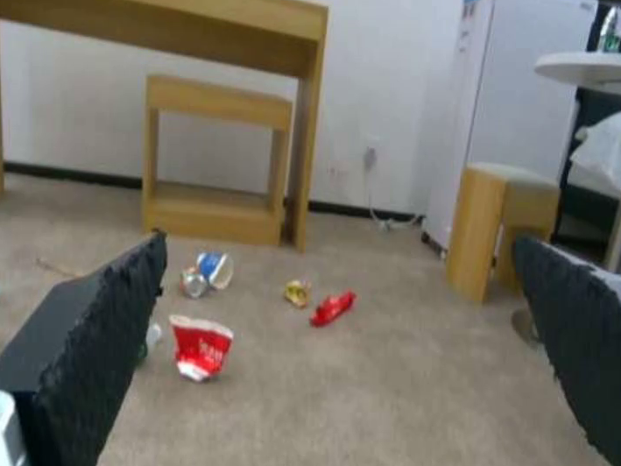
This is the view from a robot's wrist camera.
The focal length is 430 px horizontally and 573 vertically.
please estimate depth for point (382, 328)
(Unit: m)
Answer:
1.37 m.
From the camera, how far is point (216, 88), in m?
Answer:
1.66 m.
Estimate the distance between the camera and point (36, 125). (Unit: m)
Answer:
2.05 m.
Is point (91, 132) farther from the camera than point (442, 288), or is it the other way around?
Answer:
Point (91, 132).
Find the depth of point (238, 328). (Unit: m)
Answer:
1.20 m.
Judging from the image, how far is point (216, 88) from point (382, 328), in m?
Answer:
0.93 m.
